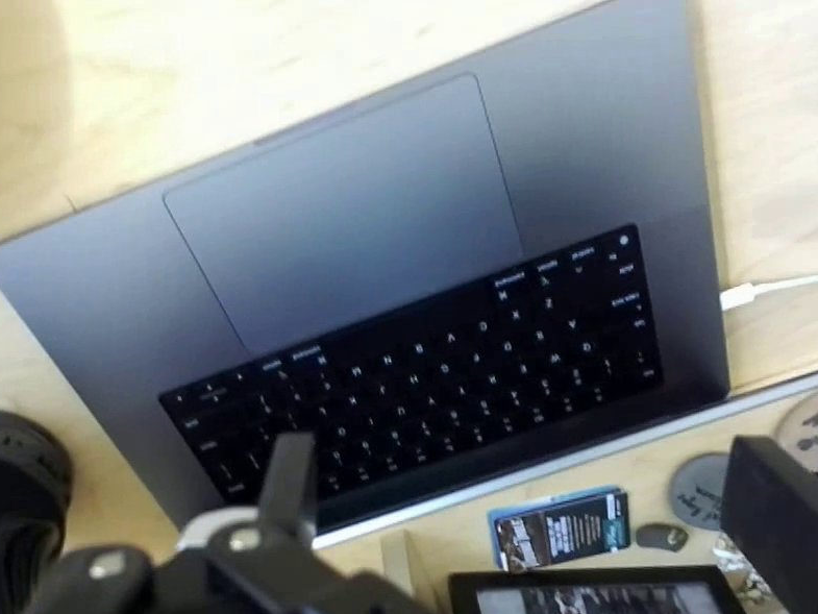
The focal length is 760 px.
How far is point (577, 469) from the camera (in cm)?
49.1
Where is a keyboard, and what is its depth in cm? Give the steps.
Pixel: (491, 361)
Opposite edges: (202, 466), (650, 303)
Apparent size = √((650 − 202)² + (466 − 303)²) = 477 px
True size ≈ 27.9 cm
Distance from the camera = focal length × true size / apparent size = 760 × 27.9 / 477 = 44.5 cm
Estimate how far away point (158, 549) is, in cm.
50.7
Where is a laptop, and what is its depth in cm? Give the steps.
Pixel: (413, 283)
Opposite edges: (92, 412), (707, 185)
Apparent size = √((707 − 92)² + (412 − 185)²) = 656 px
True size ≈ 35.7 cm
Distance from the camera = focal length × true size / apparent size = 760 × 35.7 / 656 = 41.4 cm
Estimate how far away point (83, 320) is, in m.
0.41
